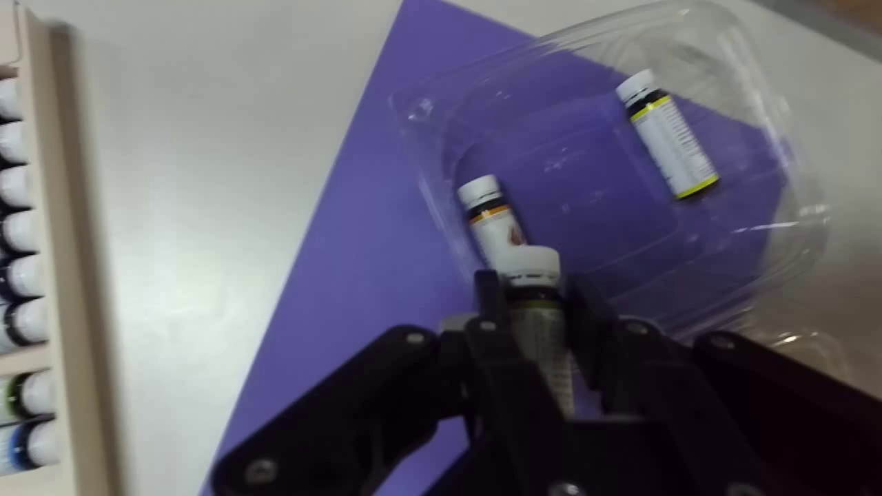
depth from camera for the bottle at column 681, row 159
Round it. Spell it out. twenty-eight centimetres
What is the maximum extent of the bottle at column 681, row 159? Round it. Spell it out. seven centimetres
